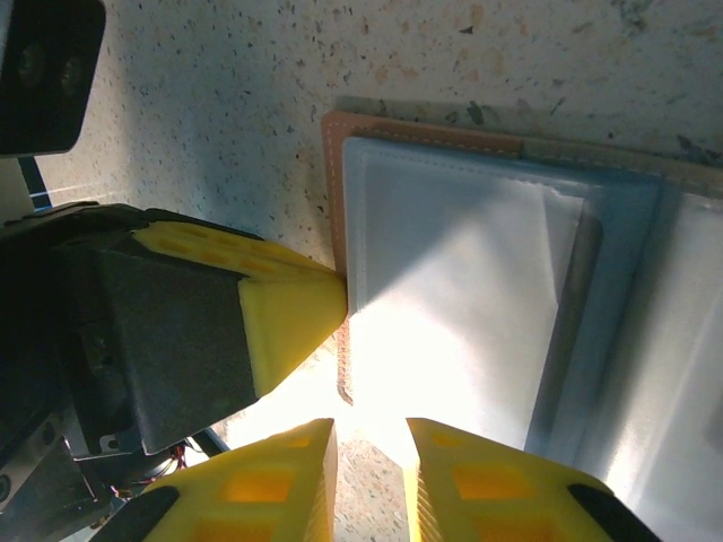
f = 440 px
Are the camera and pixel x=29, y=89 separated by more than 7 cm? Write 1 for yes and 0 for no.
1
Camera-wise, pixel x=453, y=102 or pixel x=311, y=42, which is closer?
pixel x=453, y=102
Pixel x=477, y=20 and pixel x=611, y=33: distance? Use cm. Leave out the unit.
2.6
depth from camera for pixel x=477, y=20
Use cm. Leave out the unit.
8.6
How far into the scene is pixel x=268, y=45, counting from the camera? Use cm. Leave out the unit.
13.3
